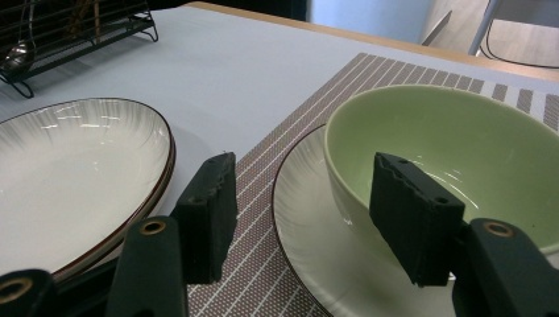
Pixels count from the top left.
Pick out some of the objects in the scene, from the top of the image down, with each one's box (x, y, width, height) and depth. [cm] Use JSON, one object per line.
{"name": "black wire rack", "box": [0, 0, 158, 98], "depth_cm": 33.5}
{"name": "metal ladle", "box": [0, 0, 36, 75], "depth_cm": 32.5}
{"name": "striped placemat", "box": [189, 54, 370, 263], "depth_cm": 17.4}
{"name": "green bowl", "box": [324, 86, 235, 168], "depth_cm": 16.7}
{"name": "white plate", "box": [0, 99, 175, 181], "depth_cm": 23.2}
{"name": "white plate", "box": [273, 128, 182, 189], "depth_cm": 16.3}

